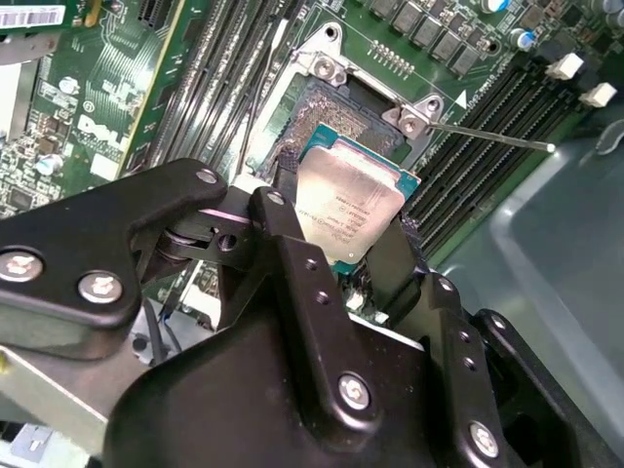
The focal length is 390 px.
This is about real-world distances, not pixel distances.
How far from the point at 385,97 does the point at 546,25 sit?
70mm

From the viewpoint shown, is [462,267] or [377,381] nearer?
[377,381]

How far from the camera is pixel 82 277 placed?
61mm

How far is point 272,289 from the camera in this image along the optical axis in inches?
3.42

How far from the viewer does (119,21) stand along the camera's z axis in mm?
165

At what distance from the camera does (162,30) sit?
166 mm

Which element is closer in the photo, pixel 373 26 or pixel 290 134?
pixel 373 26

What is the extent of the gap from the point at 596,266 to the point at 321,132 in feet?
0.371

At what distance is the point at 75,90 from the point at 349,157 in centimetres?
13.7

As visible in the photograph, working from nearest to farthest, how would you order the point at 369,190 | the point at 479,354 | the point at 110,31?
the point at 479,354
the point at 369,190
the point at 110,31

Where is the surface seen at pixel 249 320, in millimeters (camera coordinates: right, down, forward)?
(-12, 17, 75)

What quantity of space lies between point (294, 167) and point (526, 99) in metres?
0.112

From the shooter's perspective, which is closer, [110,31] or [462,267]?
[110,31]

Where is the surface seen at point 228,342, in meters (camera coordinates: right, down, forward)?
(-0.014, 0.019, 0.067)

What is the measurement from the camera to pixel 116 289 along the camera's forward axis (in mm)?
62

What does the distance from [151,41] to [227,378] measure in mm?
162

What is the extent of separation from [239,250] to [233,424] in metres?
0.057

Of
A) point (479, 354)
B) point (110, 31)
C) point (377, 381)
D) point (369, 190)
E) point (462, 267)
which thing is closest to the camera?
point (377, 381)

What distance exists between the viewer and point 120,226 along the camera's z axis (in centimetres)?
7.4

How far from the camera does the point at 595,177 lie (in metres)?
0.162

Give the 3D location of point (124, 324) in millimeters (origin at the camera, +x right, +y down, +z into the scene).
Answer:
(-29, 14, 60)

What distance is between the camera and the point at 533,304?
0.518 feet

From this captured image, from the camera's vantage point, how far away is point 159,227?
8.7 centimetres
